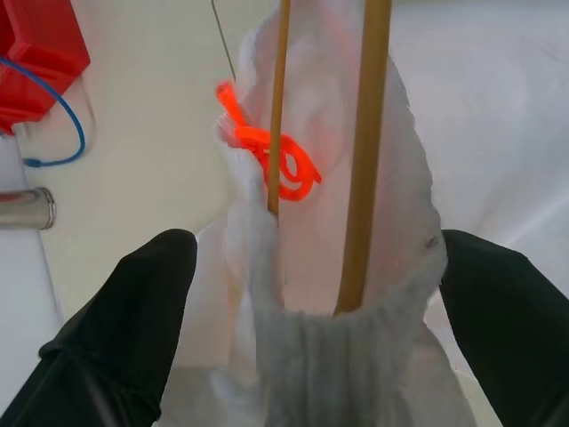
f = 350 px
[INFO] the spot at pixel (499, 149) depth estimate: 20.7 centimeters
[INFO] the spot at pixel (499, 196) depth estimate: 21.0 centimeters
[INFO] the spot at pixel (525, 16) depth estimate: 19.0 centimeters
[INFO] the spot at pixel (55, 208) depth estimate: 48.9 centimeters
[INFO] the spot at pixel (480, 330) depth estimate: 7.4 centimeters
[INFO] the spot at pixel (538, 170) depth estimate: 19.7 centimeters
